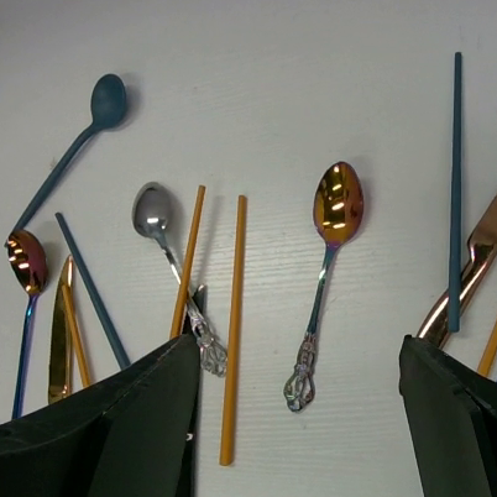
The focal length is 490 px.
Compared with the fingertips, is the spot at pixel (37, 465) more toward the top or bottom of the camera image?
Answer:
The spot at pixel (37, 465) is closer to the bottom edge than the fingertips.
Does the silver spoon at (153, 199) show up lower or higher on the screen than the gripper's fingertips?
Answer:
In the photo, the silver spoon at (153, 199) appears higher than the gripper's fingertips.
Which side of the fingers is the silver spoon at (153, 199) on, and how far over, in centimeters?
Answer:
10.8 centimeters left, approximately.
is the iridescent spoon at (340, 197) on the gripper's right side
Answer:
yes
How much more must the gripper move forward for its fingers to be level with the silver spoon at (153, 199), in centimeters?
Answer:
About 20.2 centimeters along the axis.
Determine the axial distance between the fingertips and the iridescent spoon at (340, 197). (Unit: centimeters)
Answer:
Something like 16.0 centimeters.
